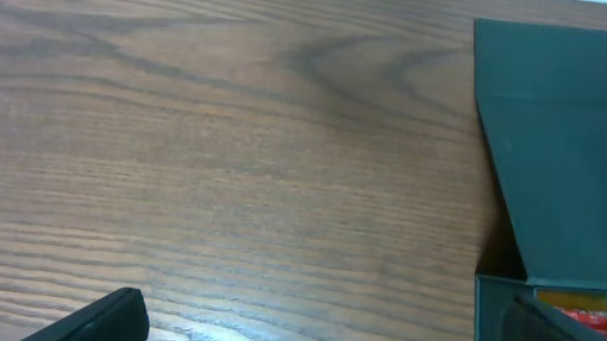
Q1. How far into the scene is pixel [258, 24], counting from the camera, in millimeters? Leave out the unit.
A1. 368

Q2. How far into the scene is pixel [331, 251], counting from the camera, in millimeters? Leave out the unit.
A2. 331

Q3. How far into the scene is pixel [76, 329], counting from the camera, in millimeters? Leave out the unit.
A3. 73

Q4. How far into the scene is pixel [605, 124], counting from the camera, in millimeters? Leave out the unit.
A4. 338

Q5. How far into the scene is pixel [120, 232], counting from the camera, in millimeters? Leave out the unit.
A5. 334

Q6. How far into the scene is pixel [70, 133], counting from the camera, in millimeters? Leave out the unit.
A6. 349

